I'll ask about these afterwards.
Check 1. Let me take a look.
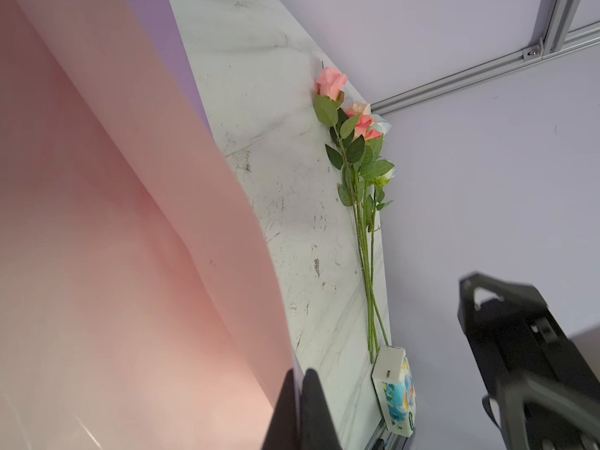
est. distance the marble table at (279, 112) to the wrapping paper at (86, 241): 28 centimetres
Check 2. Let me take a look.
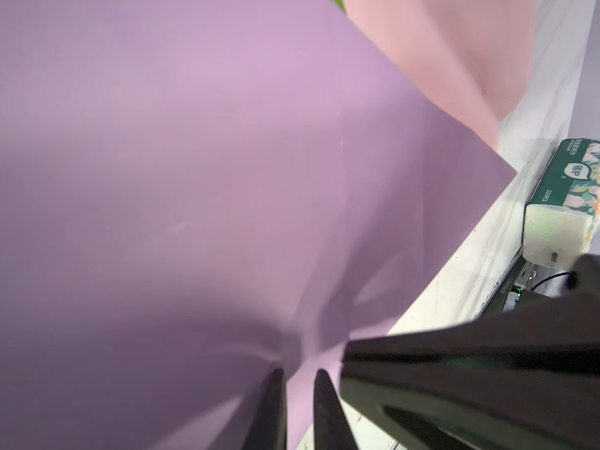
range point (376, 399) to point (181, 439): 6 centimetres
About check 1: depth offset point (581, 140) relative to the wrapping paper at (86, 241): 39 centimetres
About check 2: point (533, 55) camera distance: 23 centimetres
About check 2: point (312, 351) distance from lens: 11 centimetres
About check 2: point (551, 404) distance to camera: 6 centimetres
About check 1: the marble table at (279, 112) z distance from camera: 39 centimetres
